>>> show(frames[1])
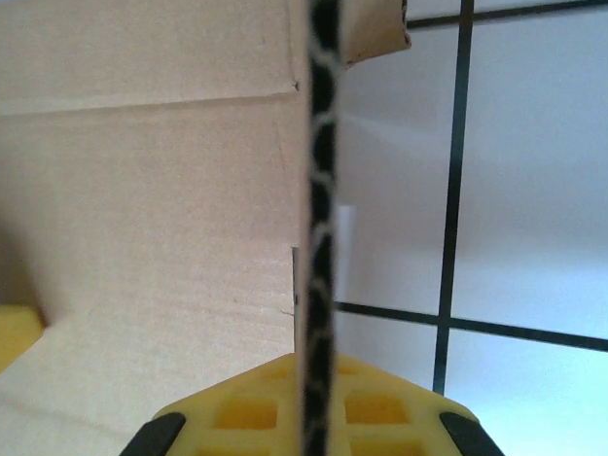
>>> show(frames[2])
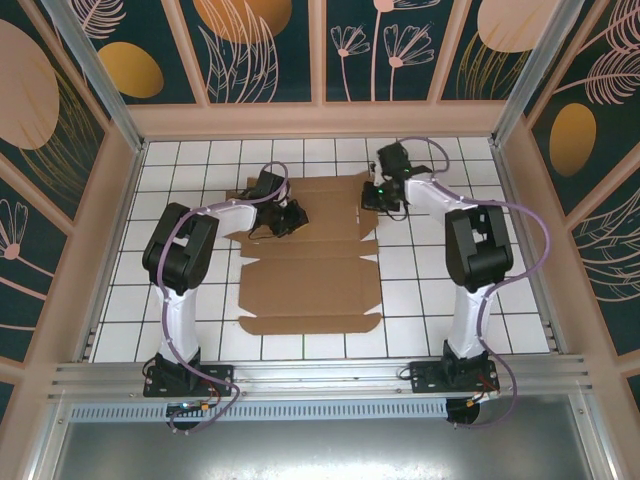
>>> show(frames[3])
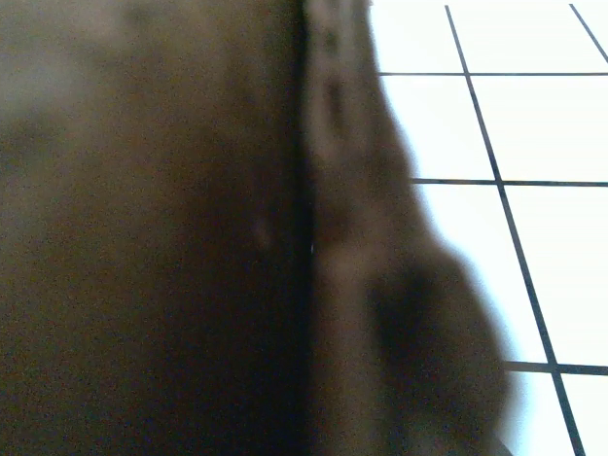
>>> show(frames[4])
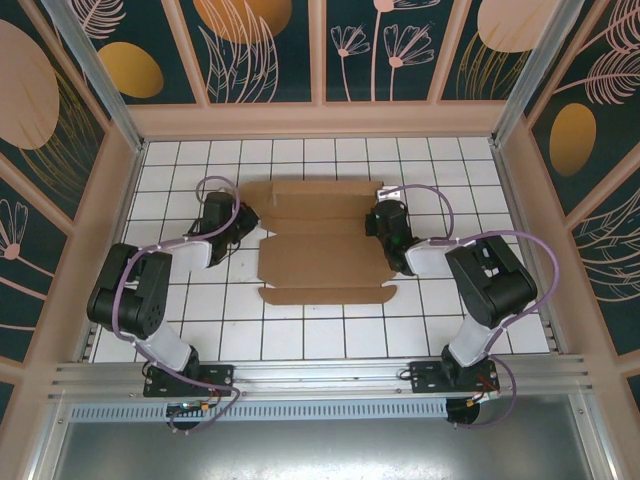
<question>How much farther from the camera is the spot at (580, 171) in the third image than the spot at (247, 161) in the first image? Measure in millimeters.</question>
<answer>61</answer>
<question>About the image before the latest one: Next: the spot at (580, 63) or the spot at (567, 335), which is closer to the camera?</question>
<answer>spot at (567, 335)</answer>
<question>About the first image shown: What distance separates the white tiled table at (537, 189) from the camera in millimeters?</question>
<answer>119</answer>
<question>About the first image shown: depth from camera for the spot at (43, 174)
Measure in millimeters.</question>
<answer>195</answer>
